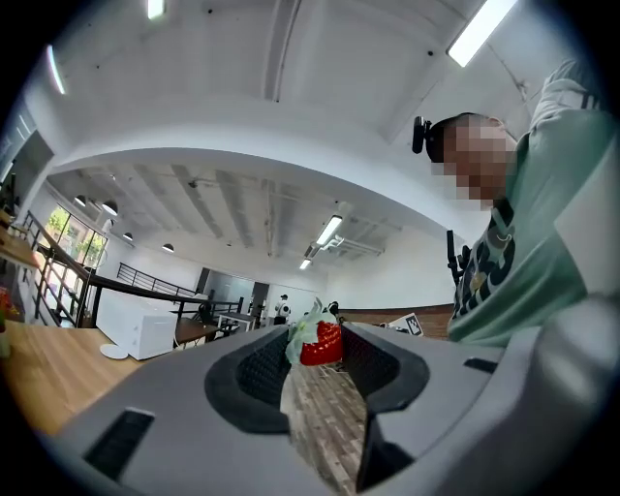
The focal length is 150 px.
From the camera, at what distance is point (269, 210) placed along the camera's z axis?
3390 millimetres

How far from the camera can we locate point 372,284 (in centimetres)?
345.6

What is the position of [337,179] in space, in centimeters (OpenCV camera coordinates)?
(19.0, -53.8, 103.0)

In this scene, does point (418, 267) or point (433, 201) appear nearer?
point (433, 201)

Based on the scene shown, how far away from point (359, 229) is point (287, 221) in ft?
6.403

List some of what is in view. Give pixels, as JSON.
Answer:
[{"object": "strawberry", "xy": [323, 344]}, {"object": "plate", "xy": [113, 352]}]

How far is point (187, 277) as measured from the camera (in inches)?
206.01

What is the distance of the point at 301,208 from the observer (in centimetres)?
341.2

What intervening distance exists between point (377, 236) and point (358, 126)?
2.561 metres

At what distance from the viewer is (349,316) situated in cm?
408.5

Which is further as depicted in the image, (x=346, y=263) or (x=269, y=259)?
(x=269, y=259)

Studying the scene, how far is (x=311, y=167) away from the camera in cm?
98.7

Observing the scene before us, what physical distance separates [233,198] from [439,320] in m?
5.060

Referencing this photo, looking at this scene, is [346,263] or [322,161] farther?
[346,263]

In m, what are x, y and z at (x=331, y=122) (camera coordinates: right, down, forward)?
(0.225, -1.494, 1.370)

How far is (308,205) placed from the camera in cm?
327.7

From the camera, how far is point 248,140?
964 mm

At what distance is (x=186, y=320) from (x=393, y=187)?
3.049 metres
